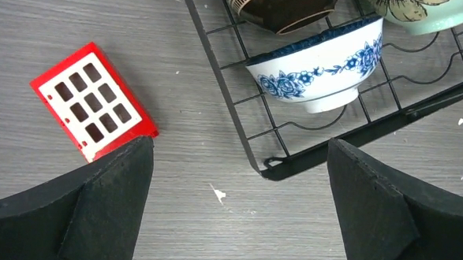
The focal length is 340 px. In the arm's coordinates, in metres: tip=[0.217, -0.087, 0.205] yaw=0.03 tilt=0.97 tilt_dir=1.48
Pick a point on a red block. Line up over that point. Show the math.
Red block: pixel (94, 102)
Going straight down, the gripper lands at: (209, 139)
Offset right in the picture ≈ -0.101 m
Offset up in the picture ≈ 0.031 m
Picture right, in the arm's axes = (cos(yaw), sin(yaw)) = (cos(0.03), sin(0.03)) = (1.000, 0.030)
Picture up, in the arm's axes = (-sin(yaw), cos(yaw)) = (-0.030, 1.000)
Move = offset right × picture right + offset up × picture up = -0.101 × (1.000, 0.030) + 0.031 × (-0.030, 1.000) = (-0.102, 0.028) m
New position = tip + move = (0.217, -0.087) + (-0.102, 0.028) = (0.115, -0.059) m
Distance to move = √((-0.102)² + 0.028²) = 0.106 m
Already lined up (within 0.02 m)? 0.106 ≥ 0.02, so no
